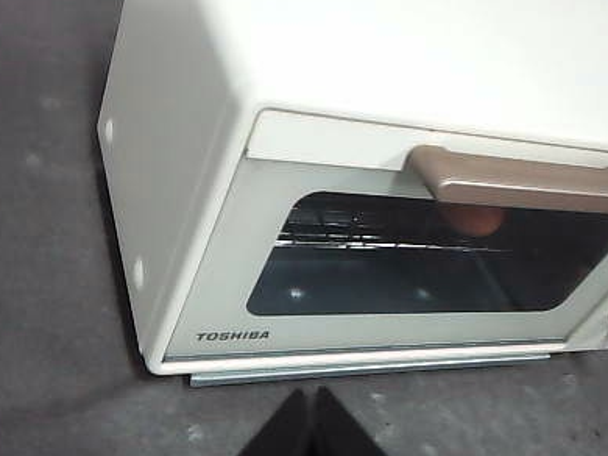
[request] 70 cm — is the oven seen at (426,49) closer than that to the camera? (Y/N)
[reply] Y
